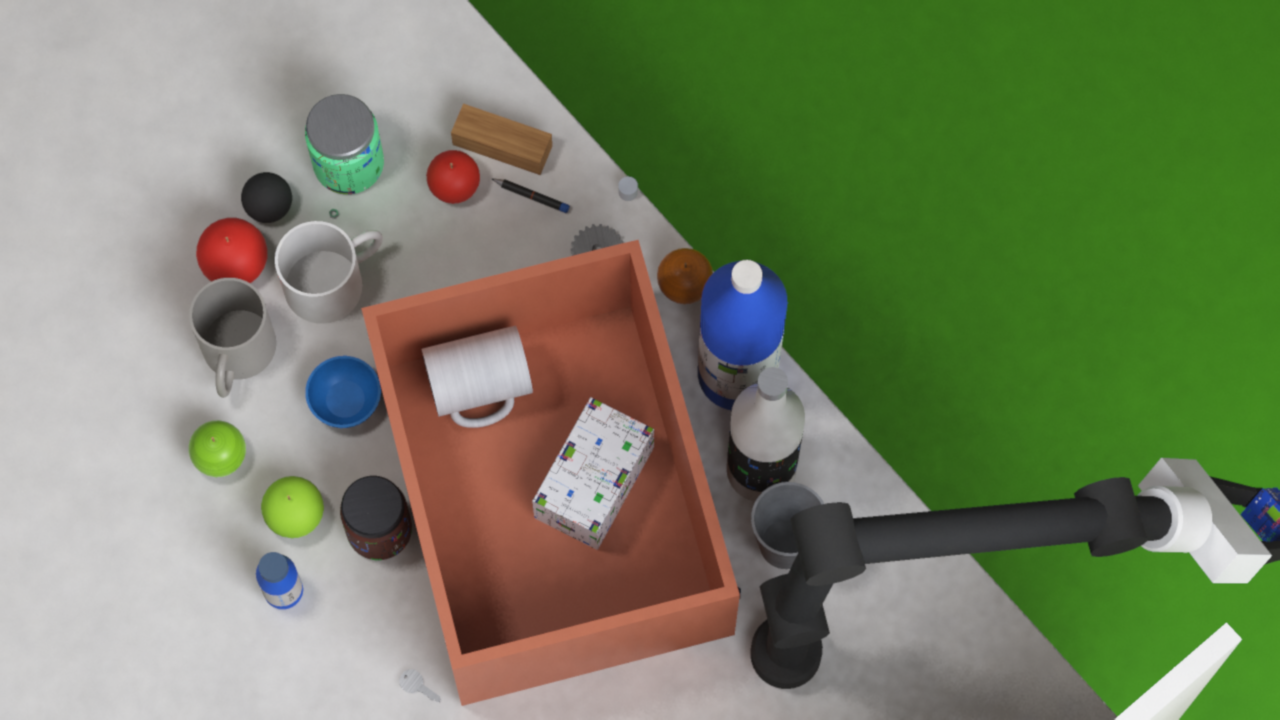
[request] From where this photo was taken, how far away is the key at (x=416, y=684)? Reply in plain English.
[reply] About 10.7 ft.
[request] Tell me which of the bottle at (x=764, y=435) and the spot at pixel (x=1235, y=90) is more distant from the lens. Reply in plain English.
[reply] Farther: the spot at pixel (x=1235, y=90)
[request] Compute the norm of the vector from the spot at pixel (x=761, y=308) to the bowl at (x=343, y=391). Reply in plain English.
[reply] I get 1.7 ft.
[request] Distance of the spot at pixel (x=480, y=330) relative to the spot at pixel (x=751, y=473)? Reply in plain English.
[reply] It's about 1.1 ft.
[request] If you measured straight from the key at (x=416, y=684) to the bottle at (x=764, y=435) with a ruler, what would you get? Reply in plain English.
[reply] My estimate is 1.5 ft.
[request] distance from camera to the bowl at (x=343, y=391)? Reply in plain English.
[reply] Depth: 11.0 ft.
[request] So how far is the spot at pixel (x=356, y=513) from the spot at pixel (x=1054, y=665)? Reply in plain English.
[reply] Roughly 2.5 ft in a straight line.
